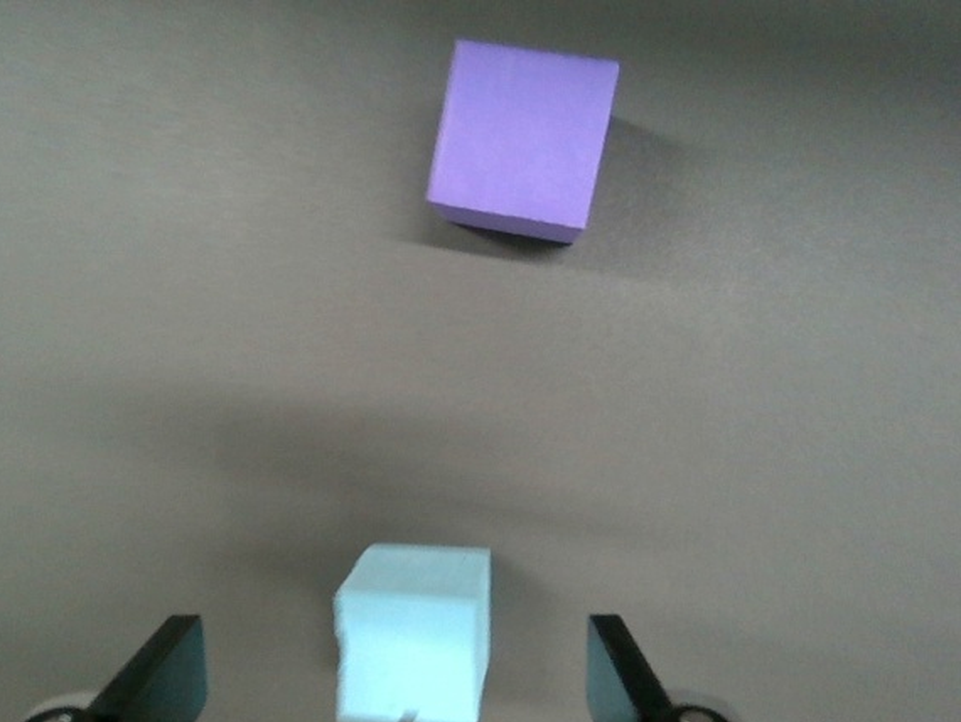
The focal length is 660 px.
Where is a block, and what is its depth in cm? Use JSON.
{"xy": [412, 603], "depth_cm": 26.4}
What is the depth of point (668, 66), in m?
0.29
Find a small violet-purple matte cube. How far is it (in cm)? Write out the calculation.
Pixel: (525, 122)
Edges: (441, 125), (600, 154)
Apparent span = sqrt((600 - 441)**2 + (154 - 125)**2) = 162 px
Actual span ~ 6.1 cm
Depth = focal length * actual span / apparent span = 660 * 6.1 / 162 = 24.9 cm
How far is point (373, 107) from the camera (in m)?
0.31
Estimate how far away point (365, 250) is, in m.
0.32
